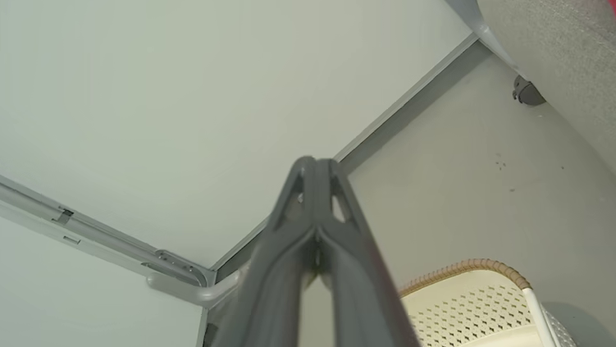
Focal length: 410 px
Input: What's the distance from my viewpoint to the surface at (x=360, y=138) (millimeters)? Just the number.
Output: 919
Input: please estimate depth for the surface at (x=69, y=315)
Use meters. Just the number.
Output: 0.840
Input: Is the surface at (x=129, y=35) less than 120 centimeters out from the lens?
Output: yep
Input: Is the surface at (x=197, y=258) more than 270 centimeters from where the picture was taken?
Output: nope
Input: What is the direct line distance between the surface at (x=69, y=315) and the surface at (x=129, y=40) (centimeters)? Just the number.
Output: 57.5
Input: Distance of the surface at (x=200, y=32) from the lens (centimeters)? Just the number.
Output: 74.4
